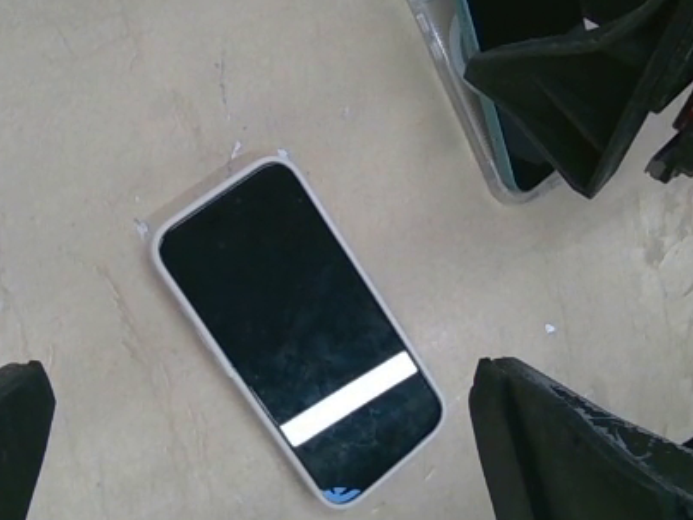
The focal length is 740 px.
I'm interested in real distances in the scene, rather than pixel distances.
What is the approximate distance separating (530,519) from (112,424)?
0.222 m

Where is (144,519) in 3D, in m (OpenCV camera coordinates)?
(-0.085, 0.109, 0.306)

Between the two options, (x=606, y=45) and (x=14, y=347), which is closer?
(x=606, y=45)

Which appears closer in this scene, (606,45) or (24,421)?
(24,421)

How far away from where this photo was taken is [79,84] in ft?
0.975

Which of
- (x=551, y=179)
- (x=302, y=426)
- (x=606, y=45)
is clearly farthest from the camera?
(x=551, y=179)

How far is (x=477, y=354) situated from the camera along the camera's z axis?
369 mm

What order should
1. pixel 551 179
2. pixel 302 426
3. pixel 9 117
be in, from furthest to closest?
1. pixel 551 179
2. pixel 302 426
3. pixel 9 117

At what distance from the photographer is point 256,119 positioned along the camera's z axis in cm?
32.6

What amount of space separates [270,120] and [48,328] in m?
0.130

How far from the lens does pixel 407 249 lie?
0.354 meters

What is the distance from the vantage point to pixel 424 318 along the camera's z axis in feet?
1.172

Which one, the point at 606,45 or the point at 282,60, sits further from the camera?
the point at 282,60

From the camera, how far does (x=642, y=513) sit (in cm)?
8.4

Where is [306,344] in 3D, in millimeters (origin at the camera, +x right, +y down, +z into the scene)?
(-18, 36, 321)

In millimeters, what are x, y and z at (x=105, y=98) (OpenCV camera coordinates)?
(-101, -67, 301)

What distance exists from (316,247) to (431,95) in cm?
9.9

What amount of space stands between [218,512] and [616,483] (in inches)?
10.15

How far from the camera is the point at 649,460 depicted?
9.3 centimetres

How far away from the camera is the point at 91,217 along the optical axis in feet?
0.978

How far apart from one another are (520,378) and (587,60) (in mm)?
181

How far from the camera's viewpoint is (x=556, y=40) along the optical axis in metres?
0.286

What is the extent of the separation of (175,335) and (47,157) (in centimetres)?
9.1
